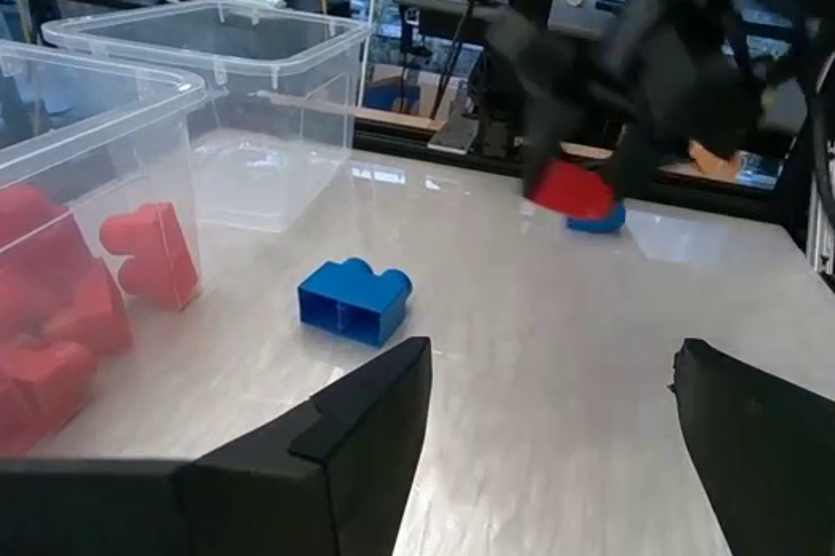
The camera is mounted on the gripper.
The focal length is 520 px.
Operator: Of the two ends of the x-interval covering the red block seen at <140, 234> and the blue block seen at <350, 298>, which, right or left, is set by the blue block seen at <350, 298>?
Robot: right
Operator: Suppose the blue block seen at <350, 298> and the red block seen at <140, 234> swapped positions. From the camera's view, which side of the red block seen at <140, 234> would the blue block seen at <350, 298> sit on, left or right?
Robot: left
